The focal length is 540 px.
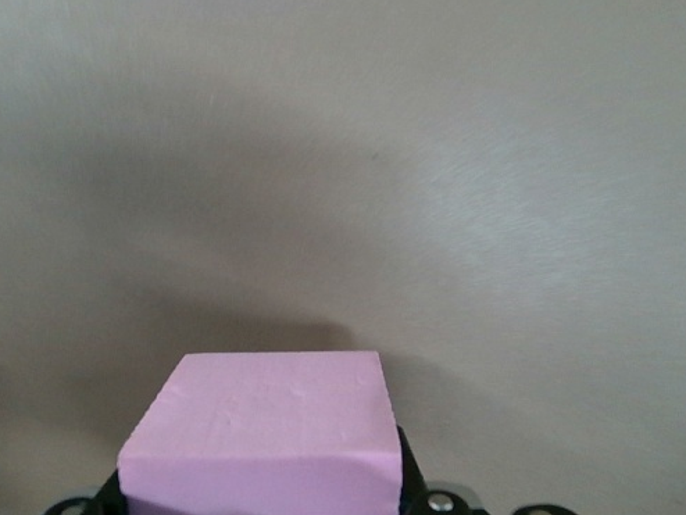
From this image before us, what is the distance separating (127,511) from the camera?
0.380 feet

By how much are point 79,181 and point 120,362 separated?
69mm

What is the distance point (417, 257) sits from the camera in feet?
0.629

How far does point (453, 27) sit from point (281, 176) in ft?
0.252

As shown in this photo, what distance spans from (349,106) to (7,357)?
15.9cm

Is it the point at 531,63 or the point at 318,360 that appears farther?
the point at 531,63

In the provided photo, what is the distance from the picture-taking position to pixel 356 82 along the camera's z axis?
184 mm

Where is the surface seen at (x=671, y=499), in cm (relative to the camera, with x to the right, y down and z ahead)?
(12.0, 8.8, 20.3)

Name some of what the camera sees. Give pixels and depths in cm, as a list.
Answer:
- pale pink block (267, 451): 10.9 cm

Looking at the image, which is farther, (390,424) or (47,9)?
(47,9)

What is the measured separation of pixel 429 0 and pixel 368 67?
0.030 meters

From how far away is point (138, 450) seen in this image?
0.110 m

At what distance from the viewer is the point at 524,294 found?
19.3 cm

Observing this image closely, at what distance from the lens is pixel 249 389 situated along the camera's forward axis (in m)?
0.138

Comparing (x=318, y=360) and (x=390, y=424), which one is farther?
(x=318, y=360)

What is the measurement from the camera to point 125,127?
0.186m

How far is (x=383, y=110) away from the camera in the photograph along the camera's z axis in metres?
0.185

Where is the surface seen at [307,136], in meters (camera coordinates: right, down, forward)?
(-0.012, -0.042, 0.186)
